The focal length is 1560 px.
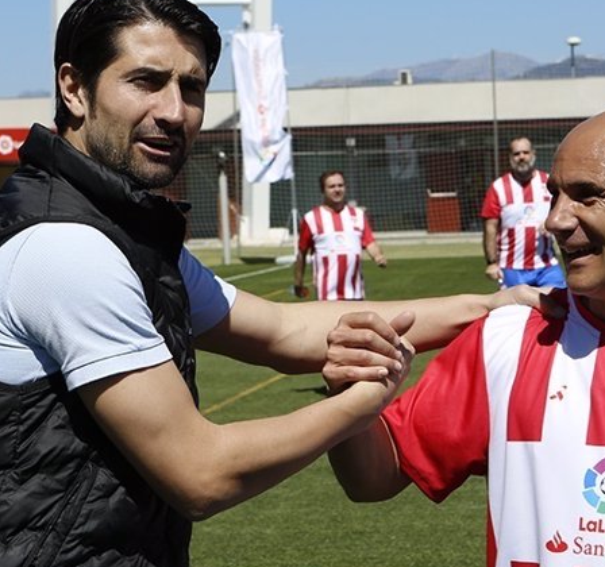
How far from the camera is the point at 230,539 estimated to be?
8.38 meters

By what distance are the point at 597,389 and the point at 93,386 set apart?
3.07 feet

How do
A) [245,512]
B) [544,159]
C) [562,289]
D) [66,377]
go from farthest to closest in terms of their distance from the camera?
[544,159]
[245,512]
[562,289]
[66,377]

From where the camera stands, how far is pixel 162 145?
9.31 ft

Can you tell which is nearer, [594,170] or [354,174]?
[594,170]

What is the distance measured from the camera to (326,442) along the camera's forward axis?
2.73m

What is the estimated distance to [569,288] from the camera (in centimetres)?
288

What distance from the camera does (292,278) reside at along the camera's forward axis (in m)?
28.2

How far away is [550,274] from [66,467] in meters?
13.3

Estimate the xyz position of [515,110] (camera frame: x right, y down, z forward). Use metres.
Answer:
(5.88, -4.79, 43.34)

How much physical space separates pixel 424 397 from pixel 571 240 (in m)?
0.48

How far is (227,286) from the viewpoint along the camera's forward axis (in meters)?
3.42

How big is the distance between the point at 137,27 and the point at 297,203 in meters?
42.7

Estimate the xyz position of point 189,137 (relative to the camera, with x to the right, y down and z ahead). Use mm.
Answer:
(-209, -272, 2903)

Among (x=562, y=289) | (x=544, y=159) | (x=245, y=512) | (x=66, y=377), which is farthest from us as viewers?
(x=544, y=159)

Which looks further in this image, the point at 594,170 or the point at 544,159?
the point at 544,159

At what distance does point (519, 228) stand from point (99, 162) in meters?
13.0

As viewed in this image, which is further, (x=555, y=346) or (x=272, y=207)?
(x=272, y=207)

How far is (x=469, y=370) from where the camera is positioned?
120 inches

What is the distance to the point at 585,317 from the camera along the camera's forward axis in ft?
9.66

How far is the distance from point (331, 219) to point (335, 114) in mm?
28106

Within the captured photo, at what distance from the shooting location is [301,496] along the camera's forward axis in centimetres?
945

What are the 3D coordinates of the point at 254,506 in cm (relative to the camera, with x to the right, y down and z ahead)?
(-28, 132, 919)
